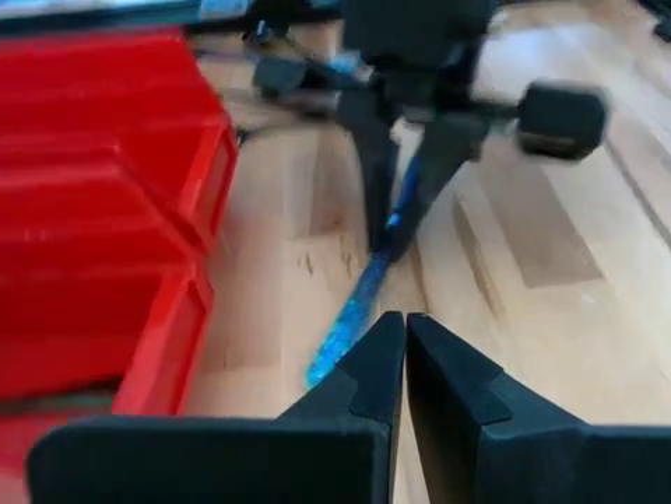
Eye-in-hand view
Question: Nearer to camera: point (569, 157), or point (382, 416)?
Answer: Point (382, 416)

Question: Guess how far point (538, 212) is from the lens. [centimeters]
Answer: 27.5 centimetres

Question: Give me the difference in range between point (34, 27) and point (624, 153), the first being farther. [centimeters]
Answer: 20.8 centimetres

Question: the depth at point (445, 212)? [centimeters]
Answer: 28.3 centimetres

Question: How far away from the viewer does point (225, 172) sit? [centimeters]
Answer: 28.1 centimetres

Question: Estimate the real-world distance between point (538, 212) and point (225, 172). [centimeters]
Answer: 19.5 centimetres

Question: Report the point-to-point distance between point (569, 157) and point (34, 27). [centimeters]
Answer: 56.2 centimetres

